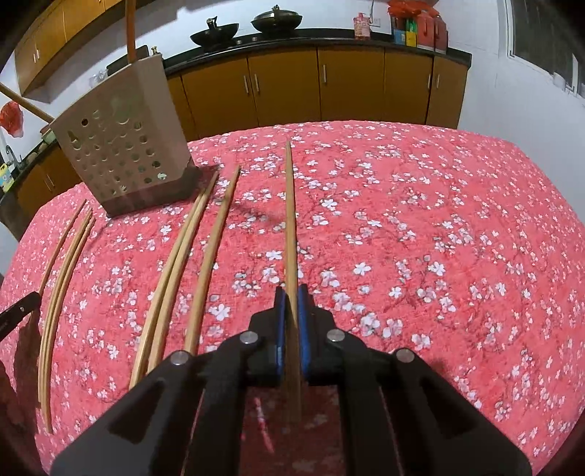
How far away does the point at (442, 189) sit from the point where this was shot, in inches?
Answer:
Approximately 7.3 in.
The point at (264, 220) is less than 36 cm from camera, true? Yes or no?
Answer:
Yes.
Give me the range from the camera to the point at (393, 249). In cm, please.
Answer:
14.5 cm.
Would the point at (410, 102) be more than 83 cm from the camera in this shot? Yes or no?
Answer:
Yes.
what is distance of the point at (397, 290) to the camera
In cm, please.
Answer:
Roughly 12.5 cm.
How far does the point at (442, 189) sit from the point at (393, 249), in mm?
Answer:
108 mm
